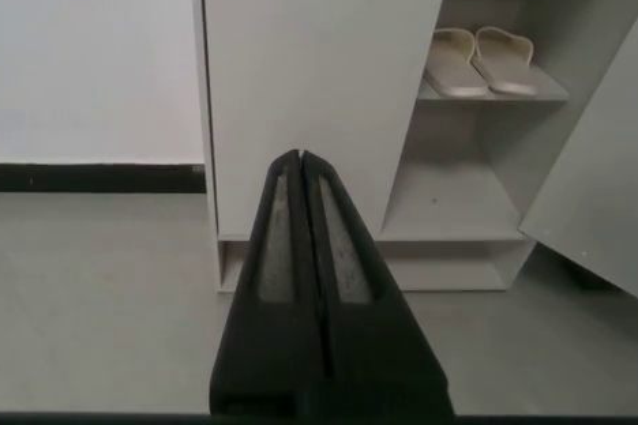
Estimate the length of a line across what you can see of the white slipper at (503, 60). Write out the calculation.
Real span ~ 8.9 cm
Edges: (472, 60), (530, 60)
Apparent span = 530 - 472 = 58 px
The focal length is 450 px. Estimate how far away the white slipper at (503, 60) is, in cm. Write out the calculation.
Depth = focal length * real span / apparent span = 450 * 8.9 / 58 = 69.1 cm
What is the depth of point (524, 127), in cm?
75.2
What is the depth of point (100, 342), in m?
0.741
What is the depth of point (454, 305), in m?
0.812
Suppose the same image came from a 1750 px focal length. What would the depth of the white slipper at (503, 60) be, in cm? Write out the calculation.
Depth = focal length * real span / apparent span = 1750 * 8.9 / 58 = 268.5 cm
